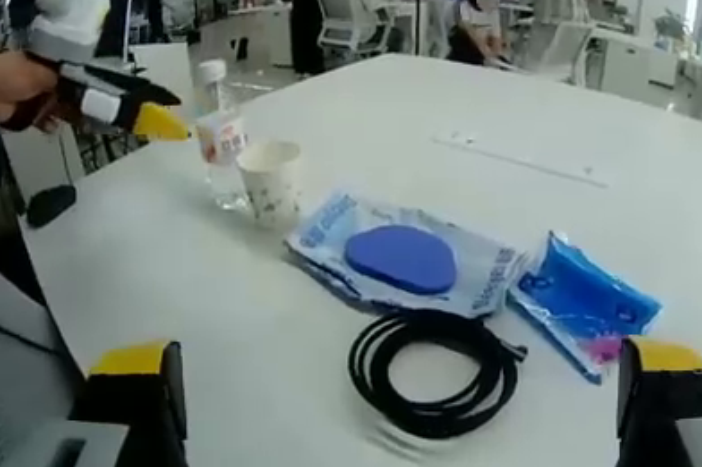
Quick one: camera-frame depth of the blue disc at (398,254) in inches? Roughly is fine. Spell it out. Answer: fourteen inches
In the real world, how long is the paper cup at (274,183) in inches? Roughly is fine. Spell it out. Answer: four inches
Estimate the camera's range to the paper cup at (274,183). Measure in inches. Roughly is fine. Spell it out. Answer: fourteen inches
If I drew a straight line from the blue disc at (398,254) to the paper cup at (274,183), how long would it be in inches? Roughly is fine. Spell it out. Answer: six inches
